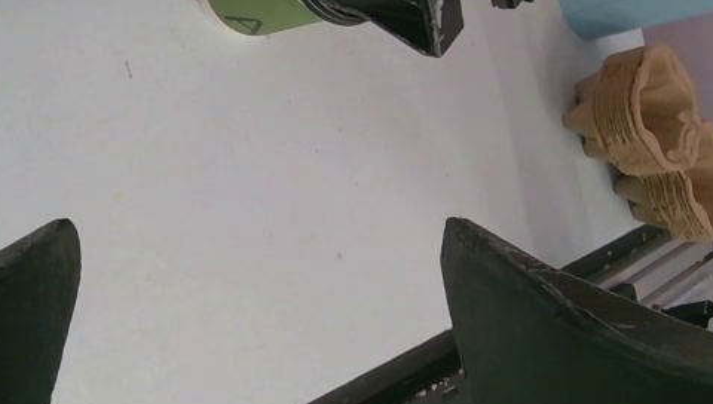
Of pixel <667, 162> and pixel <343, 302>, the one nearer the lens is pixel <343, 302>.
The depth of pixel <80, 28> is 33.8 cm.
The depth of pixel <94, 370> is 34.2 cm.
